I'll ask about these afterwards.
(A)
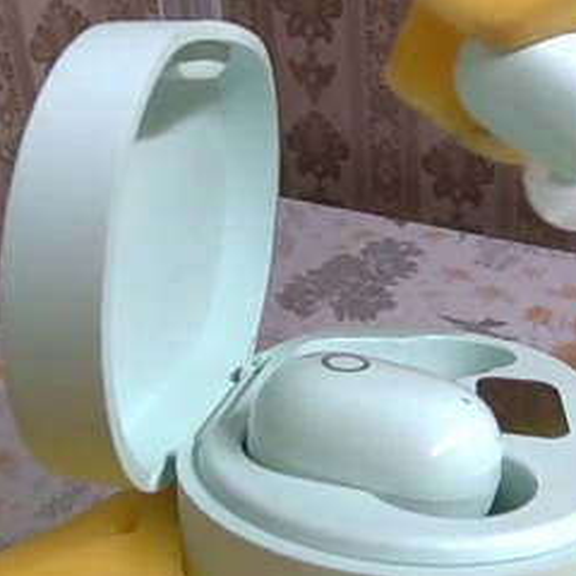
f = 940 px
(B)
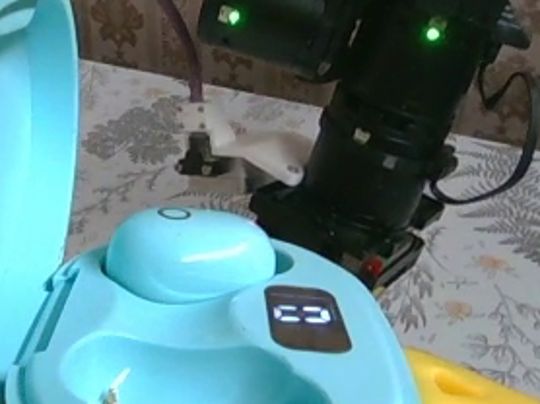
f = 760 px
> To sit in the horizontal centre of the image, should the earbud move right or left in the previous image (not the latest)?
Left
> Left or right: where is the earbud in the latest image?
Left
